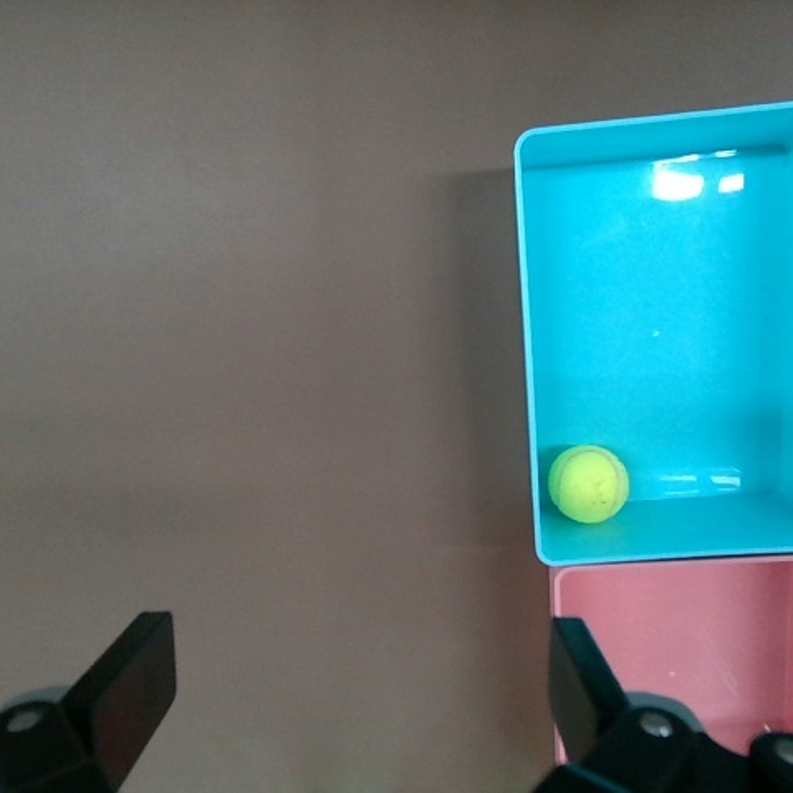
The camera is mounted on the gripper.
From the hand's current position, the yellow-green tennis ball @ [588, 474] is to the right.
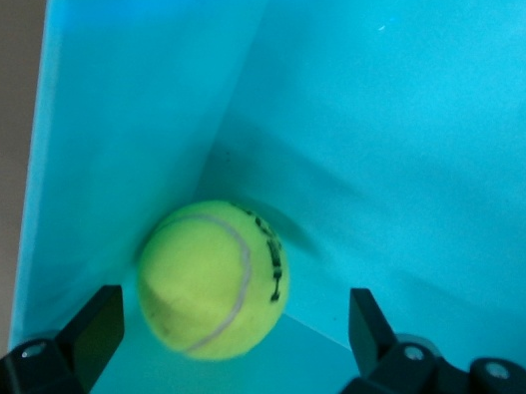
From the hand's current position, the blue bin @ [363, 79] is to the right.
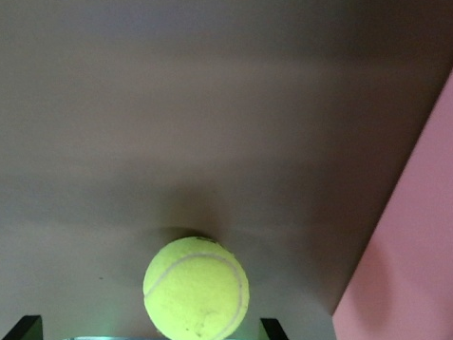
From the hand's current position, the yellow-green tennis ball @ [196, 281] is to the right.
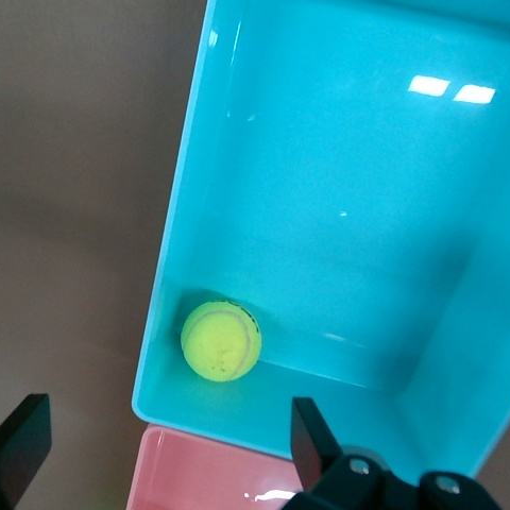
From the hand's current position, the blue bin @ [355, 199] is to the right.
